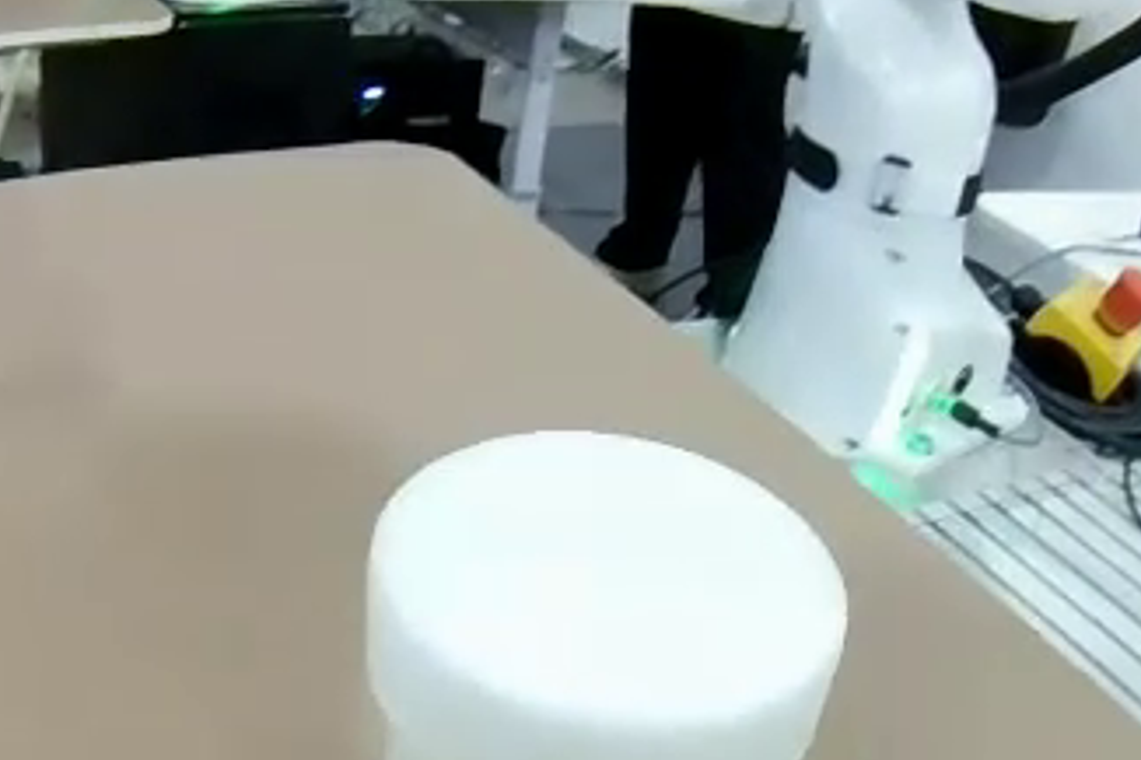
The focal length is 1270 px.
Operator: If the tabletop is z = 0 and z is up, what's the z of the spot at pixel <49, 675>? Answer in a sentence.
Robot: Its height is 0.0cm.
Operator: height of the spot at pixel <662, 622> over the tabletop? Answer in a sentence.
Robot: Its height is 17.2cm.
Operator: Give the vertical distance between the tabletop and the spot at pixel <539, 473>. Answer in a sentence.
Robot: Its height is 17.1cm.
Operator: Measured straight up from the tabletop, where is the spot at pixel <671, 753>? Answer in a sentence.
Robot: It's 16.7cm up.
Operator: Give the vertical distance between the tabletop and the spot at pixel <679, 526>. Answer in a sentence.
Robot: Its height is 17.2cm.
